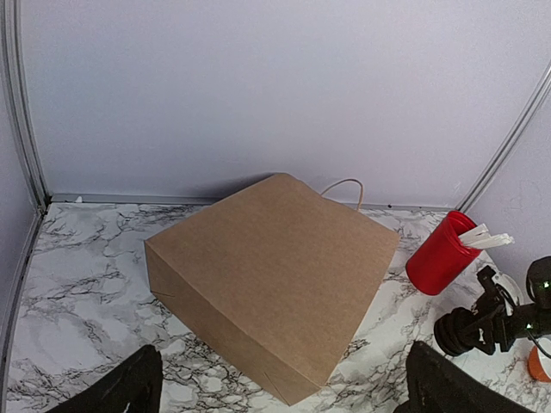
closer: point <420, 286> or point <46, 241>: Point <46, 241>
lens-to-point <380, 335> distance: 45 cm
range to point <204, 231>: 37 cm
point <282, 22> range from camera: 38 cm
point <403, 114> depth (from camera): 56 cm
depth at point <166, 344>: 35 cm
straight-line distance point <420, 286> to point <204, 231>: 44 cm
